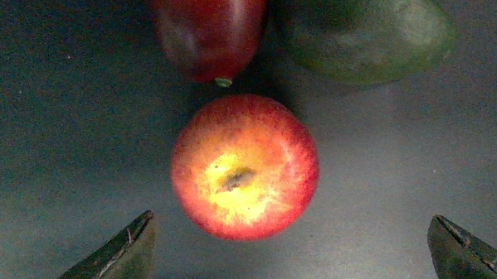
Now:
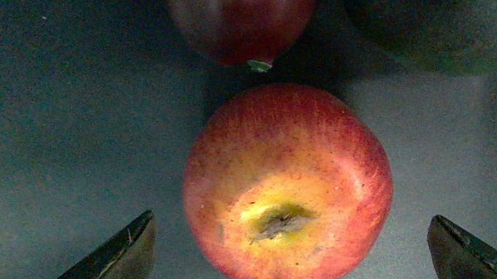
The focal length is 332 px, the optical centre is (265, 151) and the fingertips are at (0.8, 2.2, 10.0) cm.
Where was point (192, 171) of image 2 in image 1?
[177, 151]
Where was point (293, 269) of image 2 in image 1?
[246, 213]
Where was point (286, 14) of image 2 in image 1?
[239, 45]
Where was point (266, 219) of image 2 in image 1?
[226, 177]
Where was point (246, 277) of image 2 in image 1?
[215, 224]
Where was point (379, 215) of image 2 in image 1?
[304, 174]
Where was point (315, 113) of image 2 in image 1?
[257, 107]
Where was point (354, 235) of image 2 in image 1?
[286, 186]
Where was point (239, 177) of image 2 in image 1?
[207, 149]
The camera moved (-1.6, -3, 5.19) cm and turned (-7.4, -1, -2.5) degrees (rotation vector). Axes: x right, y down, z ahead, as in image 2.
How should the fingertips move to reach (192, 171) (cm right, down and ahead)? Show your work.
Same point in image 1: (177, 151)
Lens distortion: small
Without the rotation = (177, 151) rotated by (7.4, 1, 2.5) degrees = (183, 104)
Disparity in y = 104 − 171 = -67 px
Pixels from centre = 104 − 151 = -47 px
Depth = (focal length × move down − pixels from centre × move ahead) / disparity = (332 × (-3) − (-47) × 5.19) / (-67) = (-996 − (-243.93)) / (-67) = -752.07 / (-67) = 11.2 cm
Right of the camera = (x − centre x) × depth / focal length = (192 − 265) × 11.2 / 332 = -2.5 cm
Down from the camera = (y − centre y) × depth / focal length = (171 − 151) × 11.2 / 332 = 0.7 cm
Offset = (right, down, depth) − fingertips = (-2.5, 0.7, 11.2) − (0.8, 2.2, 10.0) = (-3.3, -1.5, 1.2) cm
If I closed now, would that point be between the fingertips? no
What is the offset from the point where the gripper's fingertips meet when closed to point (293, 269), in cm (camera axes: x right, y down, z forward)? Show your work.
Same point in image 1: (246, 213)
Lens distortion: small
Without the rotation = (246, 213) rotated by (7.4, 1, 2.5) degrees = (250, 169)
Disparity in y = 169 − 269 = -100 px
Pixels from centre = 169 − 151 = 18 px
Depth = (focal length × move down − pixels from centre × move ahead) / disparity = (332 × (-3) − 18 × 5.19) / (-100) = (-996 − 93.42) / (-100) = -1089.42 / (-100) = 10.9 cm
Right of the camera = (x − centre x) × depth / focal length = (293 − 265) × 10.9 / 332 = 0.9 cm
Down from the camera = (y − centre y) × depth / focal length = (269 − 151) × 10.9 / 332 = 3.9 cm
Offset = (right, down, depth) − fingertips = (0.9, 3.9, 10.9) − (0.8, 2.2, 10.0) = (0.1, 1.7, 0.9) cm
If I closed now, would that point be between the fingertips? no
